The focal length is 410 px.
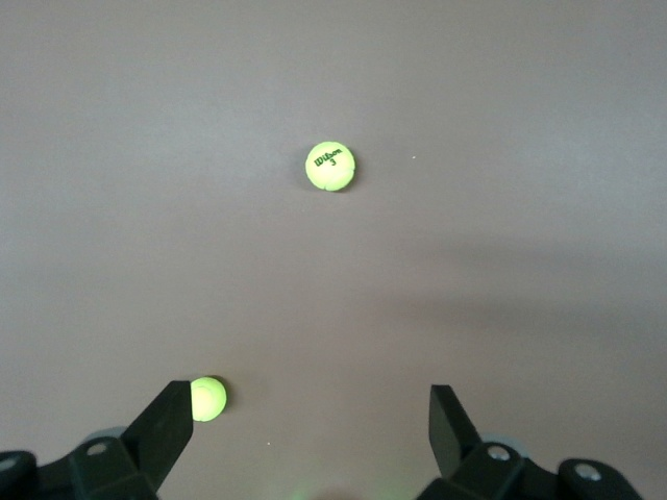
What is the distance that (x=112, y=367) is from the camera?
688mm

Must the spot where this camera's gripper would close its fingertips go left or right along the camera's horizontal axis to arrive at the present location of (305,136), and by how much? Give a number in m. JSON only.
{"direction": "left", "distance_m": 0.036}

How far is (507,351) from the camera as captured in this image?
0.633m

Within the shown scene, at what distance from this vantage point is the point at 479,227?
60.6cm

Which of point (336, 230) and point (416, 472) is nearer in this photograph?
point (336, 230)

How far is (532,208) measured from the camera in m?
0.596

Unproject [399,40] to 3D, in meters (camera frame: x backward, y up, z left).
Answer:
(-0.571, 0.305, -0.090)

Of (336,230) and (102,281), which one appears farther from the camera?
(102,281)

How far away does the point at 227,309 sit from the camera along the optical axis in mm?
656

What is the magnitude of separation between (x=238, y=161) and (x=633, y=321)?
651mm

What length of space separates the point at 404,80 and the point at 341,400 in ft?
1.667

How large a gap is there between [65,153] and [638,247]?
0.891m

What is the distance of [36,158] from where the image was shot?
63.8cm

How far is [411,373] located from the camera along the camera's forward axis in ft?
2.134

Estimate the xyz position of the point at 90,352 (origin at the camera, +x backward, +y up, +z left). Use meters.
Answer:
(-0.687, -0.168, 0.423)

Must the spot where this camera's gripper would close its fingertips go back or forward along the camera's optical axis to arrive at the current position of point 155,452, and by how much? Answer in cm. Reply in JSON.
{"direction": "back", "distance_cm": 3.7}

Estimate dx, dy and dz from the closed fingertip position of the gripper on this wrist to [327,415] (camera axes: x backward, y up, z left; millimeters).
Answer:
(-509, -206, 5)

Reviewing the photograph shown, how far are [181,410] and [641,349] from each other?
2.340 ft

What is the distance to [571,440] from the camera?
2.129ft

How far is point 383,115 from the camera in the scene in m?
0.590

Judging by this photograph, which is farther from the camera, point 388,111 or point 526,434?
point 526,434

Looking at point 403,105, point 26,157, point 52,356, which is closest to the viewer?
point 403,105

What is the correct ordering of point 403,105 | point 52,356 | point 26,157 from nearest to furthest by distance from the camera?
1. point 403,105
2. point 26,157
3. point 52,356

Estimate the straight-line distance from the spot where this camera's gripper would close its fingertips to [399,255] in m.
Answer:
0.473

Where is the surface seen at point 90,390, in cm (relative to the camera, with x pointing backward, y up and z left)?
(-69.9, -23.7, 43.1)

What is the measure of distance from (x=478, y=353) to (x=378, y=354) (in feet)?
0.518

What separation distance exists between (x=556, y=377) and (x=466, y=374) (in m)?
0.140
